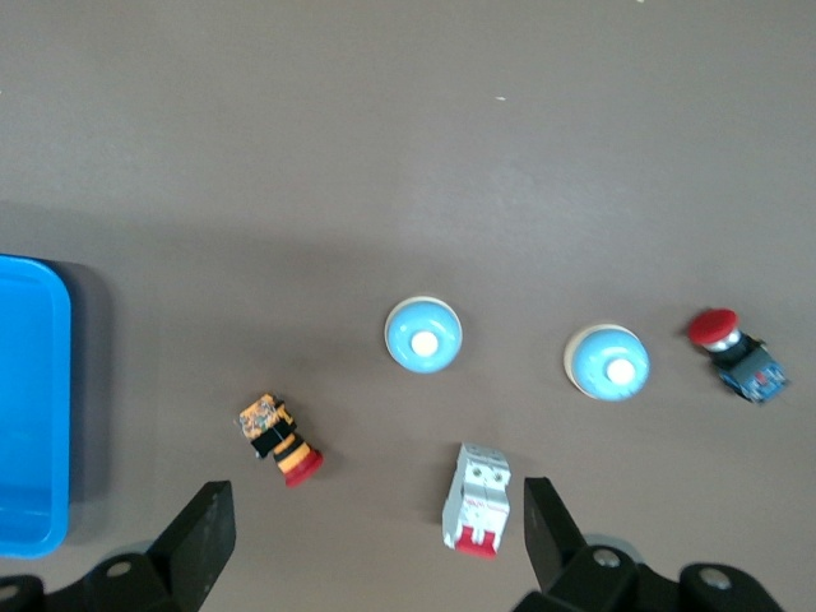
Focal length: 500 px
For alignment with the blue tray at [35, 305], the direction of travel is left.
